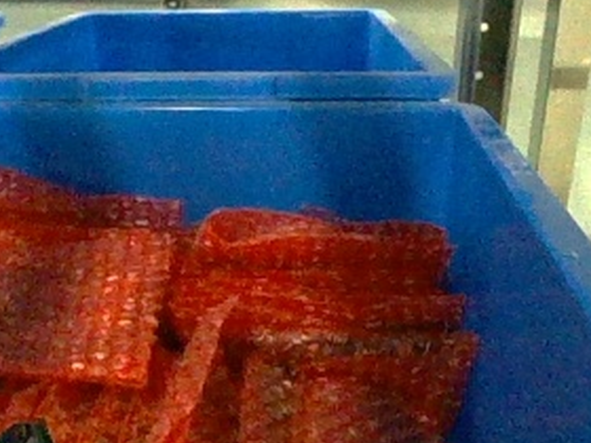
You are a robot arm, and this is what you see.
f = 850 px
(1) What depth would a depth sensor at the camera report for point (404, 330)? Tell me briefly.
Solution: In this image, the depth of point (404, 330) is roughly 42.7 cm.
(2) Estimate the distance that separates point (77, 387) and point (391, 292). Tell me briefly.
Solution: The distance of point (77, 387) from point (391, 292) is about 16.5 cm.
(3) depth from camera for point (391, 313)
Tell me briefly.
Solution: From where the picture was taken, point (391, 313) is about 42.4 cm away.
(4) Estimate how far from the lens point (391, 292) is. Tell me briefly.
Solution: The z-distance from the camera to point (391, 292) is 43.8 cm.
(5) In terms of distance to the camera, which is greater: point (112, 435) or point (406, 376)? Tell me briefly.
Solution: As for point (112, 435) and point (406, 376), the farther away is point (406, 376).
